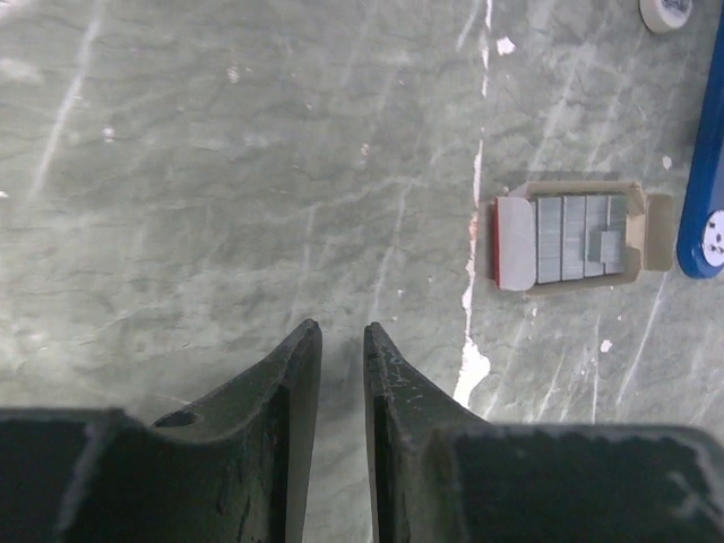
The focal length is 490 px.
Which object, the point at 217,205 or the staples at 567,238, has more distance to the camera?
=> staples at 567,238
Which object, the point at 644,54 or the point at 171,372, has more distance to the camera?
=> point at 644,54
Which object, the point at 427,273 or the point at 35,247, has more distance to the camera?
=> point at 427,273
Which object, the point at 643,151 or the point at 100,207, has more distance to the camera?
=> point at 643,151
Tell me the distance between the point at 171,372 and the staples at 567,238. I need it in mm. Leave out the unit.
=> 158
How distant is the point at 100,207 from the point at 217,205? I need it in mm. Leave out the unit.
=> 31
